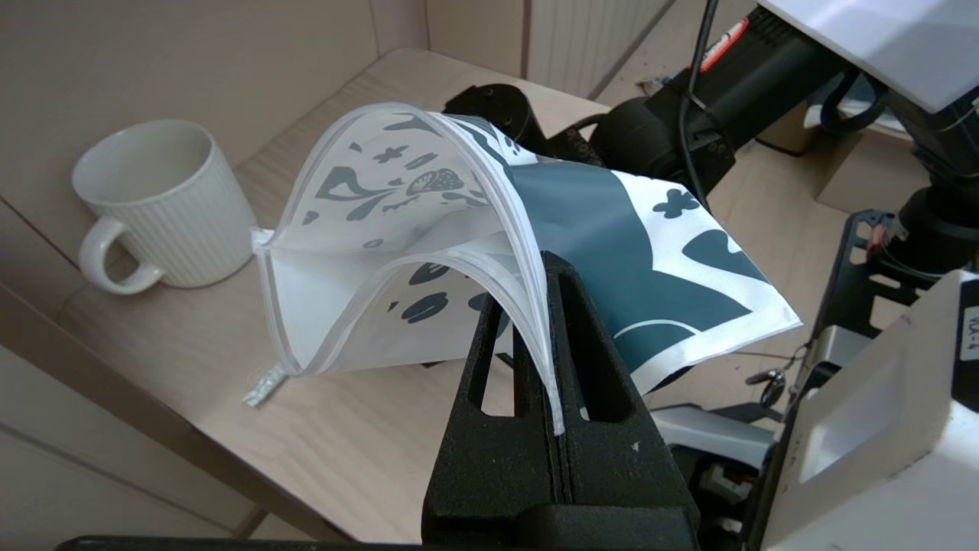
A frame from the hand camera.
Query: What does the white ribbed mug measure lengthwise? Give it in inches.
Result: Probably 5.1 inches.
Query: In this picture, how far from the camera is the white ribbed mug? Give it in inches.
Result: It's about 16.1 inches away.
